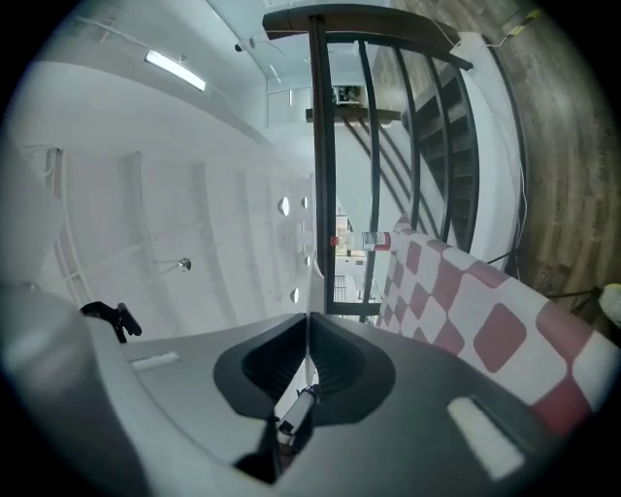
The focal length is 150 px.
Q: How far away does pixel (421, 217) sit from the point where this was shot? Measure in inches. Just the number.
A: 72.7
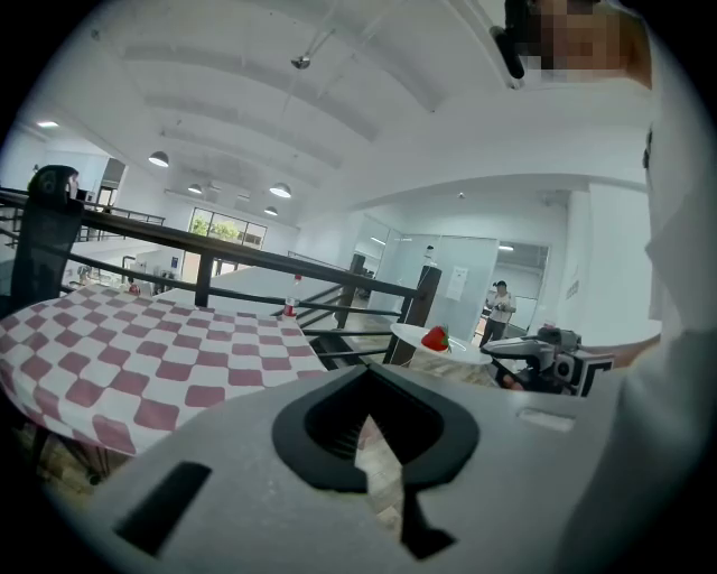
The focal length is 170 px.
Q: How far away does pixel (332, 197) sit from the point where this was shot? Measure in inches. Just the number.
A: 154.3
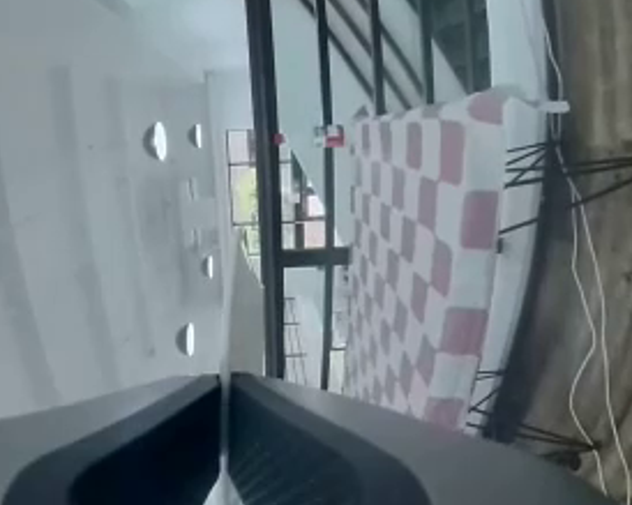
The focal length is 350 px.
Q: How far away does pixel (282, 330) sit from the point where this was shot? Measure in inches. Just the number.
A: 54.7
